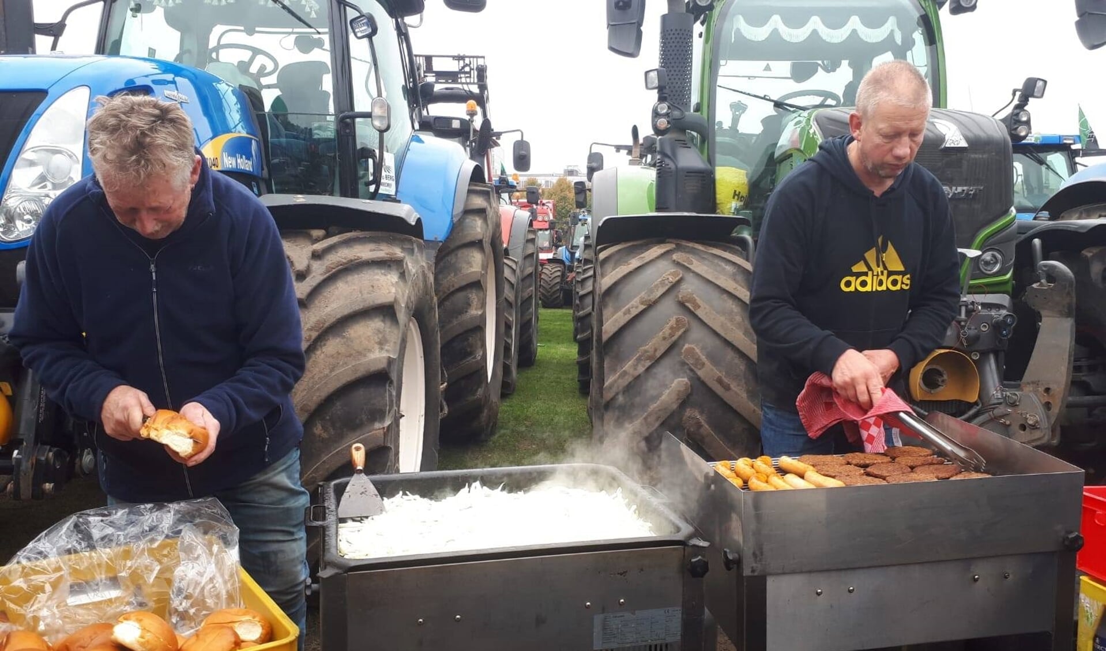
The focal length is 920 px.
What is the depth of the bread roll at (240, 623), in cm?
180.2
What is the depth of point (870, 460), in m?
2.53
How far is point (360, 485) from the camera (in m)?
2.37
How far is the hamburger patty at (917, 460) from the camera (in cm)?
248.0
